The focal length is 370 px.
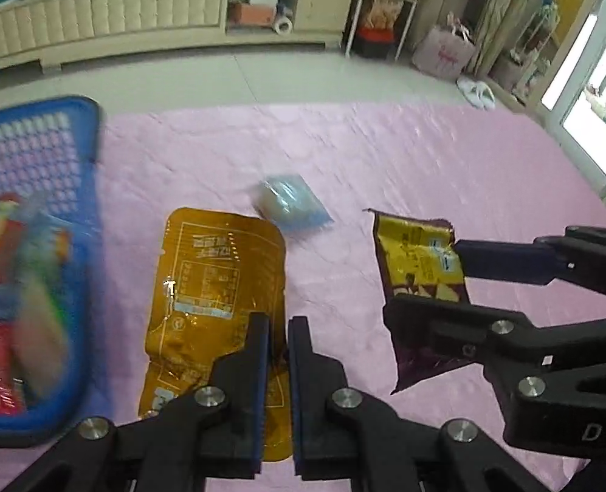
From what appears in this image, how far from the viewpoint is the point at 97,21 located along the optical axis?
110.9cm

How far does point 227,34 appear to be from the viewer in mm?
1391

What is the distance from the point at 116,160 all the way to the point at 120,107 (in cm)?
91.2

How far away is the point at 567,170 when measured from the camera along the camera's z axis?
582 millimetres

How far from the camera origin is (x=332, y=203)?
40.4 cm

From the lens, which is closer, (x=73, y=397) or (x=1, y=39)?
(x=73, y=397)

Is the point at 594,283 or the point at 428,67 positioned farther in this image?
the point at 428,67

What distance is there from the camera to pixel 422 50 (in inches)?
64.47

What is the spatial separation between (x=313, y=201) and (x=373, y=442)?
1.045ft

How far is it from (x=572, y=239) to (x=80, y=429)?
0.188m

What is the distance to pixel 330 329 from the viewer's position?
31.3cm

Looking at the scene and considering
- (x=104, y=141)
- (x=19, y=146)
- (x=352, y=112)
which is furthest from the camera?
(x=352, y=112)

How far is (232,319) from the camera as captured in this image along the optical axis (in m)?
0.119

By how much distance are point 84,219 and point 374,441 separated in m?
0.188

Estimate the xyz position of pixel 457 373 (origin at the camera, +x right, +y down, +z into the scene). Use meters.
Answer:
(0.142, 0.117, 0.306)

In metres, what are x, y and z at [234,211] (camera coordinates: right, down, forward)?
(-0.068, -0.035, 0.370)

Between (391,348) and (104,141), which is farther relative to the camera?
(104,141)

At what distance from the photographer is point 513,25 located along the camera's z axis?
63.04 inches

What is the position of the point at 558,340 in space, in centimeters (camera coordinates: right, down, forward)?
(6.8, 2.6, 8.0)

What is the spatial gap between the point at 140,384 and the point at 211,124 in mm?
326

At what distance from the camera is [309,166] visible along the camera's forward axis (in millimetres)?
432

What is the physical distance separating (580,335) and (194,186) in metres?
0.367

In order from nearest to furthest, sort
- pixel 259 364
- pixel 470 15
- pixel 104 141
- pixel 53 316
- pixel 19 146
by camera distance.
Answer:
pixel 259 364, pixel 53 316, pixel 19 146, pixel 104 141, pixel 470 15
